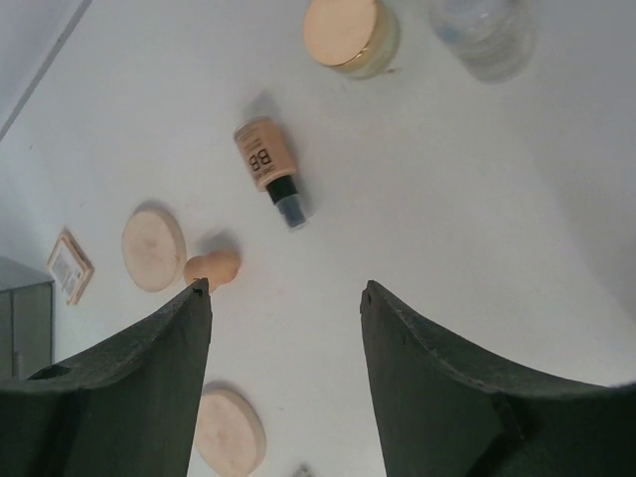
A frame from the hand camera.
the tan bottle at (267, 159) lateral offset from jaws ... 1.6 cm left
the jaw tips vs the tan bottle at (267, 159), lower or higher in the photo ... lower
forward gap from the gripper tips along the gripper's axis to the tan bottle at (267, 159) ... 18.2 cm
